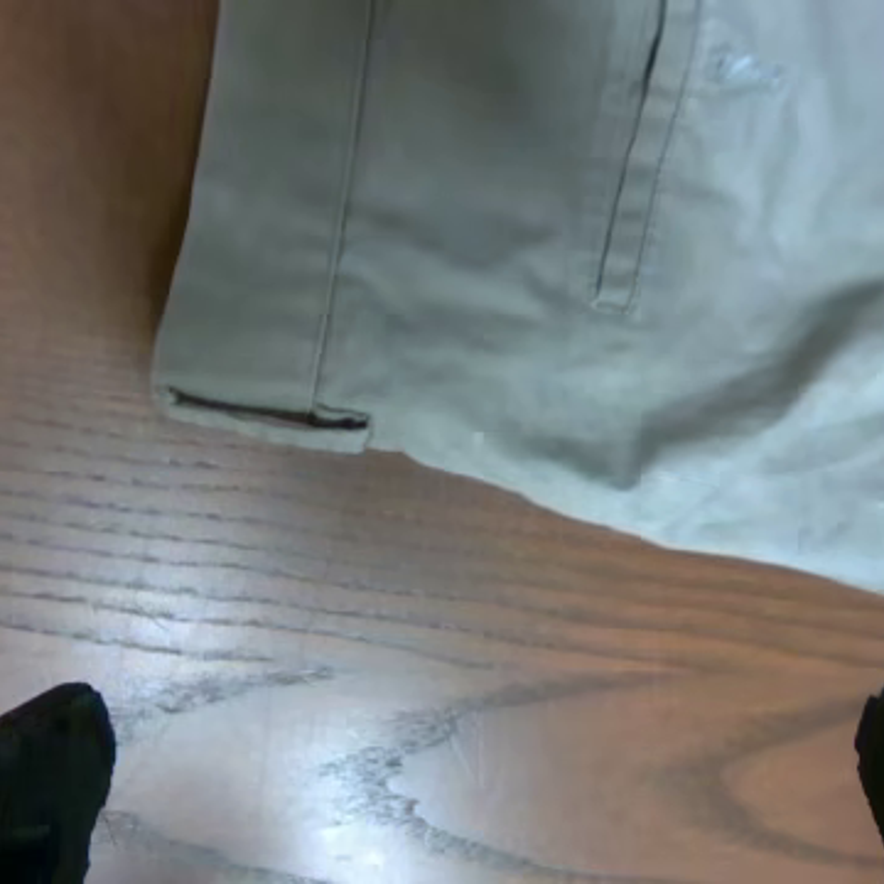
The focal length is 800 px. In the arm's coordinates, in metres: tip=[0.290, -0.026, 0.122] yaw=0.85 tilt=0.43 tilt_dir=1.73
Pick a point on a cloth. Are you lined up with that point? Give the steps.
Cloth: at (782, 278)
Where the gripper would land: (350, 505)
Gap right in the image ≈ 0.131 m
Gap up in the image ≈ 0.066 m
Image right, in the arm's axes = (cos(yaw), sin(yaw)) = (cos(0.85), sin(0.85)) = (0.660, 0.751)
Image up, in the arm's axes = (-sin(yaw), cos(yaw)) = (-0.751, 0.660)
Move = gap right · image right + gap up · image up = 0.131 · (0.660, 0.751) + 0.066 · (-0.751, 0.660) = (0.037, 0.142) m
New position = tip + move = (0.290, -0.026) + (0.037, 0.142) = (0.327, 0.116) m
Length of the move = √(0.037² + 0.142²) = 0.147 m
Lined up (within 0.02 m)? 0.147 ≥ 0.02, so no
